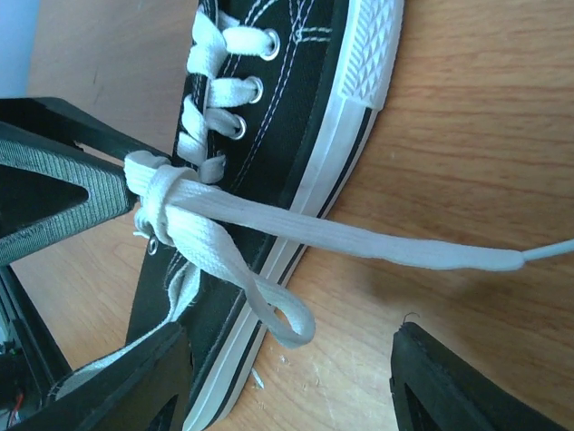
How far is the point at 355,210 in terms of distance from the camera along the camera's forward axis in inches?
5.10

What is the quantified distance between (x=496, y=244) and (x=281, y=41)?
0.090 m

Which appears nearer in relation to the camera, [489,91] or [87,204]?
[489,91]

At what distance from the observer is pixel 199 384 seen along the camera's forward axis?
141 millimetres

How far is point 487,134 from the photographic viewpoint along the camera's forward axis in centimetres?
10.1

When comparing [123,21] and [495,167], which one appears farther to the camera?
[123,21]

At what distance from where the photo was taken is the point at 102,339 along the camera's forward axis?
10.95 inches

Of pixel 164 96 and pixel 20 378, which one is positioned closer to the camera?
pixel 164 96

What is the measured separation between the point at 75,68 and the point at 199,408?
0.399m

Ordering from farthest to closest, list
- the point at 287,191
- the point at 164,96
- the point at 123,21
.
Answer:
the point at 123,21
the point at 164,96
the point at 287,191

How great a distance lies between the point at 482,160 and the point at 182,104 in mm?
105

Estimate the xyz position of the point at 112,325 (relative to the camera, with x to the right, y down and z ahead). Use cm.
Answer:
(-13.2, 8.3, 26.7)

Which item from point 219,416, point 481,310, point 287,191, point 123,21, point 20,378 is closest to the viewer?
point 481,310

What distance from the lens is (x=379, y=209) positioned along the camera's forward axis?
123 mm

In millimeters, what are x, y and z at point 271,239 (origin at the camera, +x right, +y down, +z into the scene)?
(-5, 8, 123)

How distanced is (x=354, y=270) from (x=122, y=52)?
0.284 m

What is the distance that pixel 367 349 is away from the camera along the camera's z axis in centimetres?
12.2

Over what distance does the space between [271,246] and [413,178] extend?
0.052 m

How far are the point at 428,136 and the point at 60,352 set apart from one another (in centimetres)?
41.9

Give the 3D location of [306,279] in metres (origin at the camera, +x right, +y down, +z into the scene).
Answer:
(0.008, 0.026, 0.143)

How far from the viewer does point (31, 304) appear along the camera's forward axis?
1.498 feet

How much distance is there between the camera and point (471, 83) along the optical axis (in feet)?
0.345

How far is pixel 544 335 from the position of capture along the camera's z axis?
0.089m
